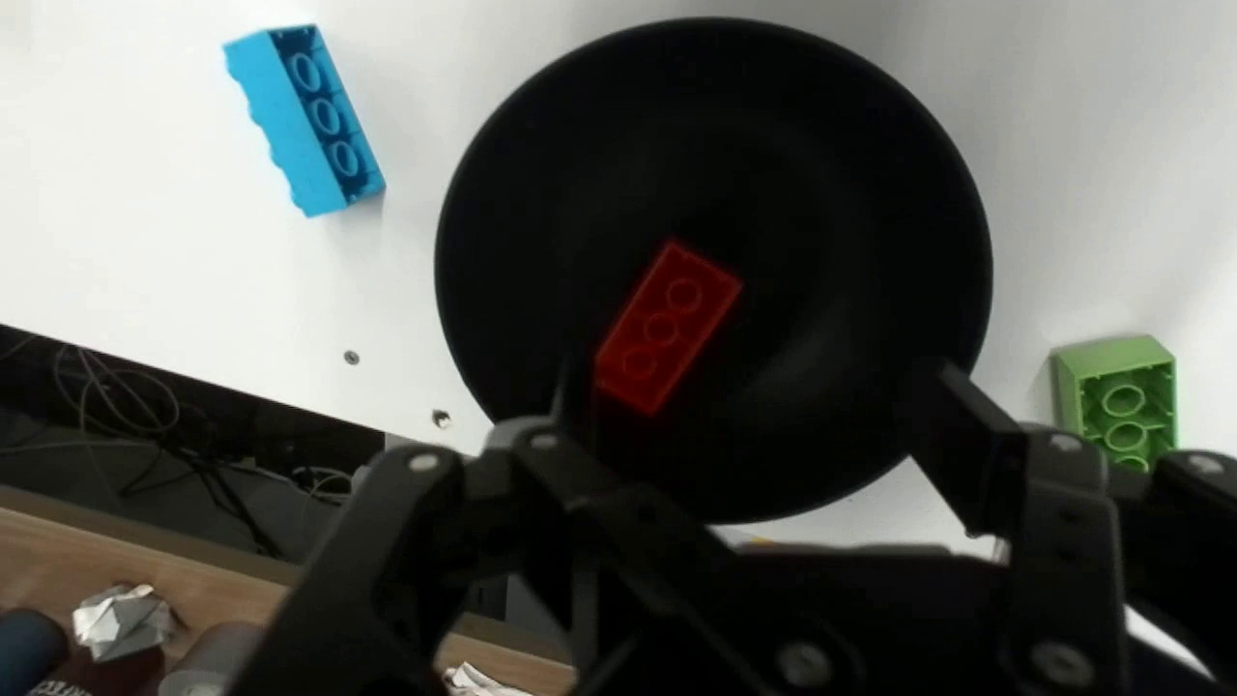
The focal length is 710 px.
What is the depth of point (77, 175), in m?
0.317
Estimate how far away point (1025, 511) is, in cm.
9.5
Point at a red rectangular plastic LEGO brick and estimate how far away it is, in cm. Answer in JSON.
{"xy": [667, 330], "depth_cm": 26.0}
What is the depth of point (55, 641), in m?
0.592
